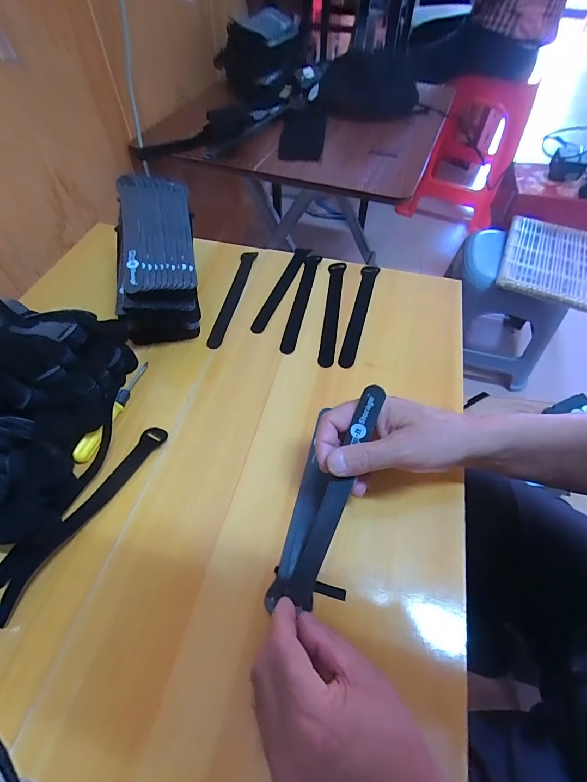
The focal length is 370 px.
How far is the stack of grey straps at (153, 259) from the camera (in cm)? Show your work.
Edge pixels: (145, 175), (161, 343)
Actual span parallel to the image plane ~ 21.3 cm
Span in the image = sqrt((161 - 145)**2 + (343 - 175)**2) = 169 px
Depth = focal length * actual span / span in the image = 370 * 21.3 / 169 = 46.6 cm
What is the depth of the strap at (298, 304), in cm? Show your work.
Edge pixels: (315, 255), (285, 354)
Actual span parallel to the image plane ~ 14.3 cm
Span in the image = sqrt((315 - 285)**2 + (354 - 255)**2) = 103 px
Depth = focal length * actual span / span in the image = 370 * 14.3 / 103 = 51.4 cm
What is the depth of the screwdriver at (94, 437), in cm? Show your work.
Edge pixels: (147, 365), (74, 462)
Actual span parallel to the image plane ~ 13.0 cm
Span in the image = sqrt((147 - 74)**2 + (462 - 365)**2) = 121 px
Depth = focal length * actual span / span in the image = 370 * 13.0 / 121 = 39.8 cm
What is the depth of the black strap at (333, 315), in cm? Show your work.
Edge pixels: (338, 262), (324, 368)
Actual span parallel to the image plane ~ 14.3 cm
Span in the image = sqrt((338 - 324)**2 + (368 - 262)**2) = 107 px
Depth = focal length * actual span / span in the image = 370 * 14.3 / 107 = 49.4 cm
